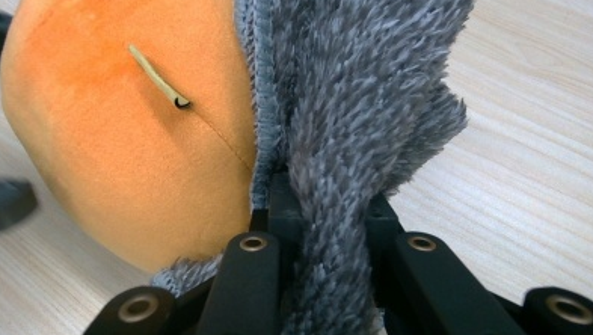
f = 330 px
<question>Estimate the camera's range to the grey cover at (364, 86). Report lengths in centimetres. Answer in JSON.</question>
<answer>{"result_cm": 8}</answer>
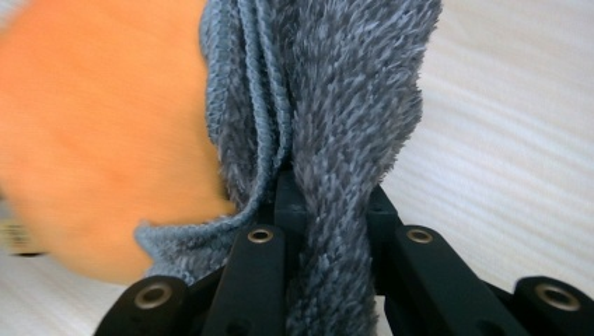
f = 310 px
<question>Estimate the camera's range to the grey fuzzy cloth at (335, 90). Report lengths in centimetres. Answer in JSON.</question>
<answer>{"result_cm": 8}</answer>
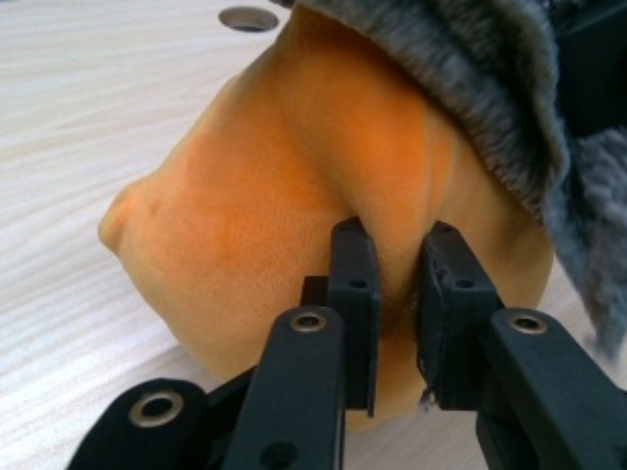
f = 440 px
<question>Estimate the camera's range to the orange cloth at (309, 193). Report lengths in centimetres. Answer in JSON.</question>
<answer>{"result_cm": 10}</answer>
